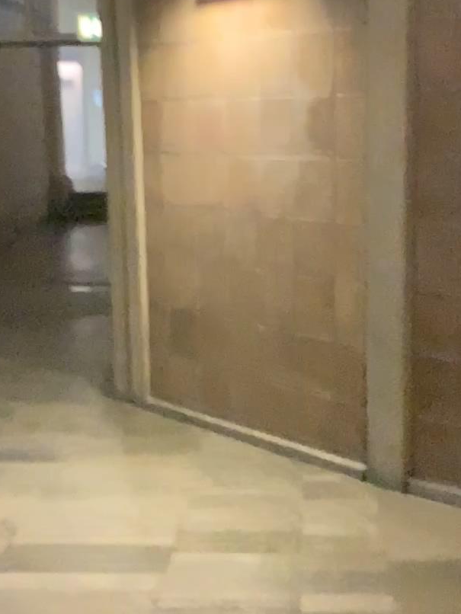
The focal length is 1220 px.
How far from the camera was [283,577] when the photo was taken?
13.0 feet

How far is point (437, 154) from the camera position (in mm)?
4560

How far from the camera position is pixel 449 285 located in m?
4.60

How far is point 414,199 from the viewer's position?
15.3ft

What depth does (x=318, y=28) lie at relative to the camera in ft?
16.4

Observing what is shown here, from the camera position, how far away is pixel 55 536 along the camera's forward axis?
14.3ft
